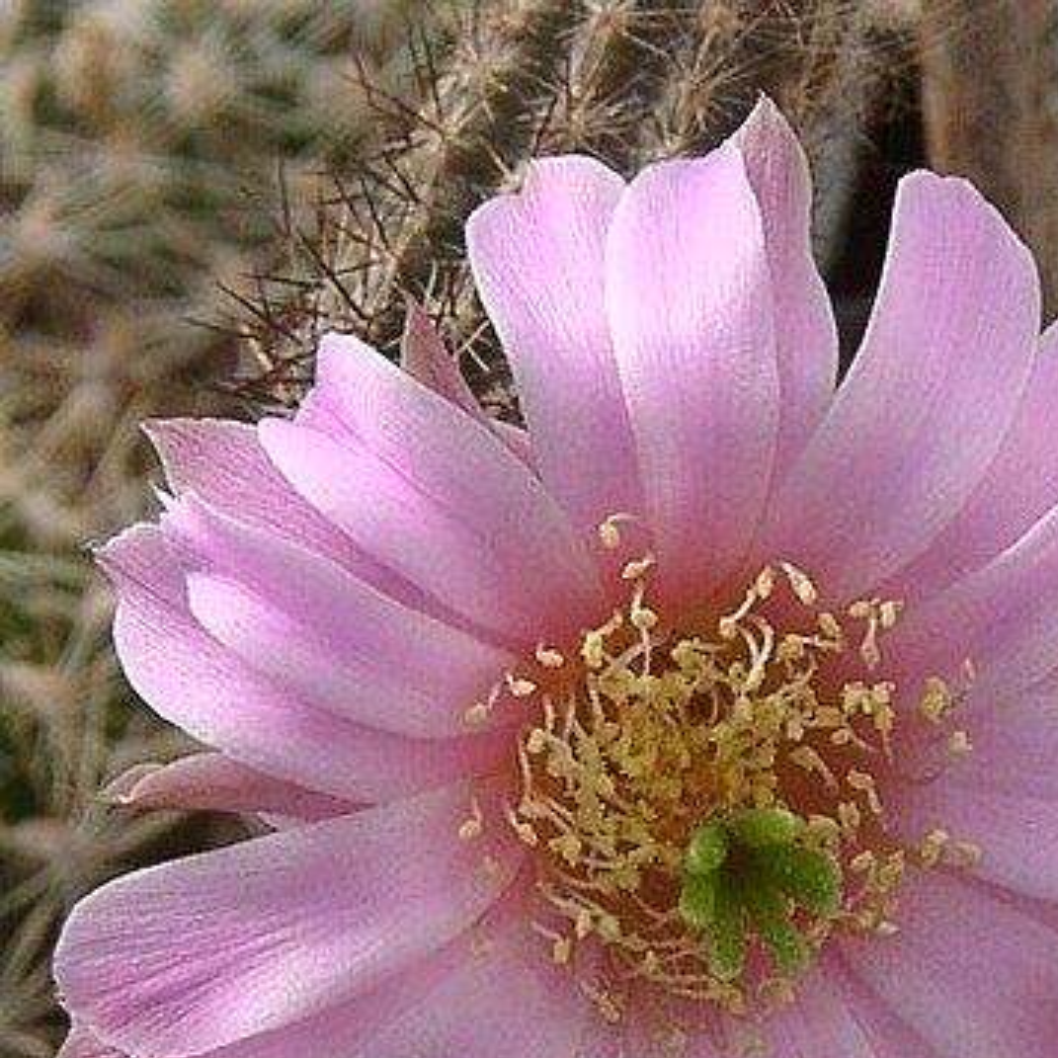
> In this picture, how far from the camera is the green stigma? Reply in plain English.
It's 198 mm away.
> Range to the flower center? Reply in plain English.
Estimated at 207 mm.
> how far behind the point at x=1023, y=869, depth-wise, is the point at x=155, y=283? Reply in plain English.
Just about 154 mm.
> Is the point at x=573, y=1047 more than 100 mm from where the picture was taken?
Yes
